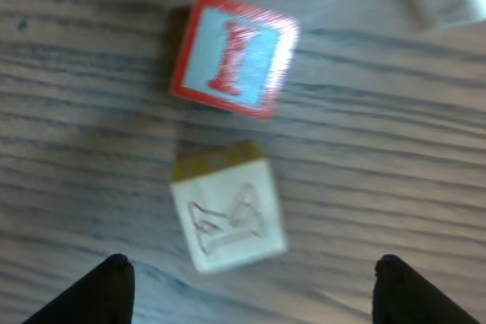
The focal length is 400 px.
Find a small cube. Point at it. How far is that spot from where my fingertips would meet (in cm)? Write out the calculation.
Where the fingertips would meet: pixel (244, 278), depth ≈ 9.5 cm
Small cube: pixel (223, 189), depth ≈ 11.7 cm
Forward = object depth - fingertip depth = 11.7 - 9.5 = 2.2 cm
Right of the fingertips ≈ -0.6 cm
Down from the fingertips ≈ -1.8 cm
Straight-line distance = sqrt(forward^2 + right^2 + down^2) = sqrt(2.2^2 + (-0.6)^2 + (-1.8)^2) = 2.9 cm
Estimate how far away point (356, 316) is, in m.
0.165
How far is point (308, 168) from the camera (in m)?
0.151
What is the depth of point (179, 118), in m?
0.141
